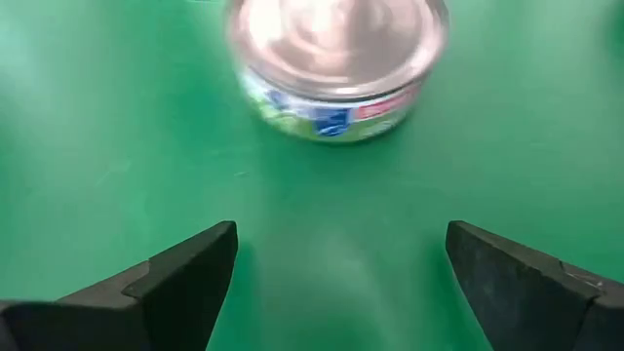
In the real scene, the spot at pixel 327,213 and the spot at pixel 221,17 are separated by 0.122 meters, point to point.
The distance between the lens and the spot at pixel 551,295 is 0.065 meters.
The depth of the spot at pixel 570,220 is 0.120 meters.
